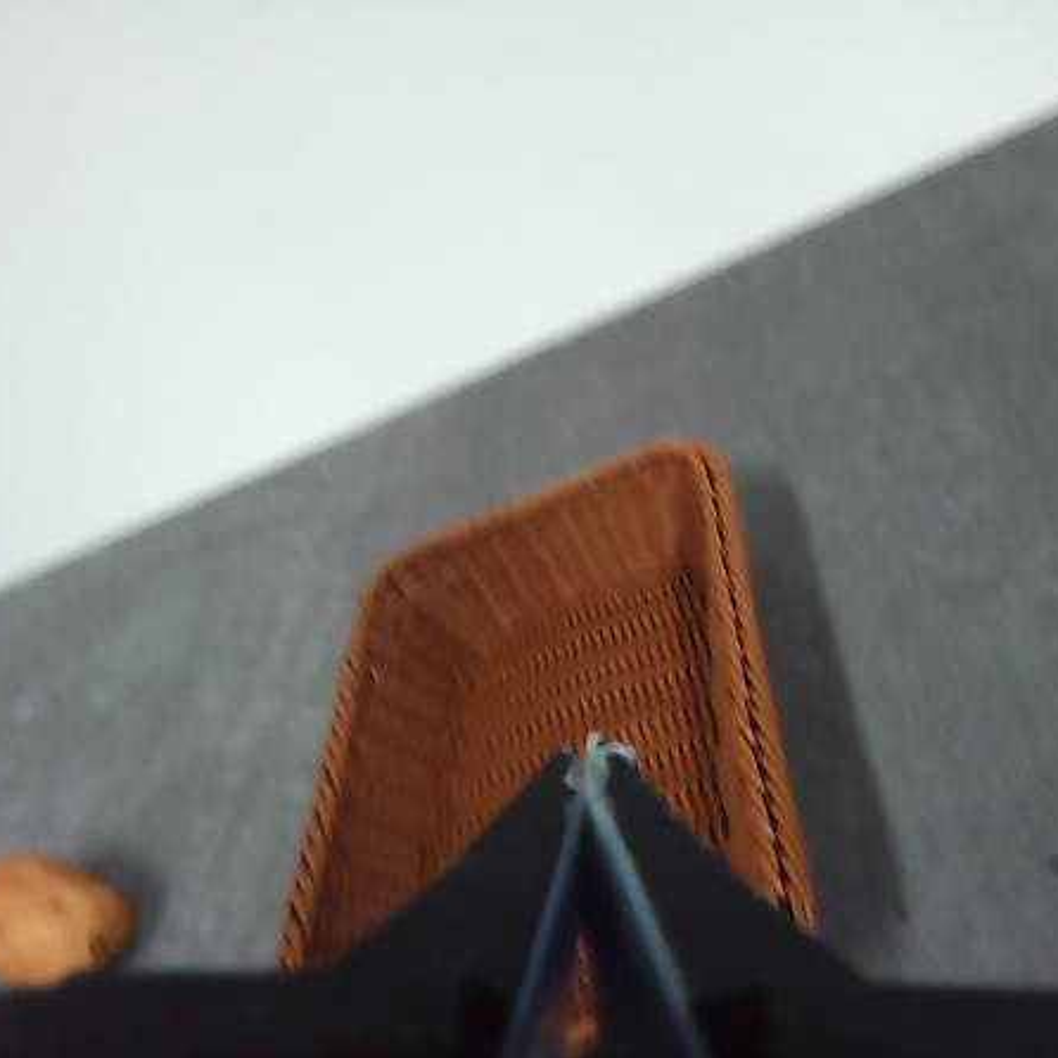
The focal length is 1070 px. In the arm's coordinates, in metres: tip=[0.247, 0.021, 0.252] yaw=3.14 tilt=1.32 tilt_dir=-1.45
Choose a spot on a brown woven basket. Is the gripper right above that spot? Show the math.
Brown woven basket: pixel (587, 606)
Where the gripper would land: below the image
Offset right in the image: about -0.098 m
Offset up in the image: about 0.312 m
Image right, in the arm's axes = (cos(yaw), sin(yaw)) = (cos(3.14), sin(3.14)) = (-1.000, 0.002)
Image up, in the arm's axes = (-sin(yaw), cos(yaw)) = (-0.002, -1.000)
Move = offset right * image right + offset up * image up = -0.098 * (-1.000, 0.002) + 0.312 * (-0.002, -1.000) = (0.097, -0.312) m
Target = tip + move = (0.247, 0.021) + (0.097, -0.312) = (0.344, -0.291) m
Distance to move = sqrt(0.097^2 + (-0.312)^2) = 0.327 m
Lined up (within 0.02 m)? 0.327 >= 0.02, so no
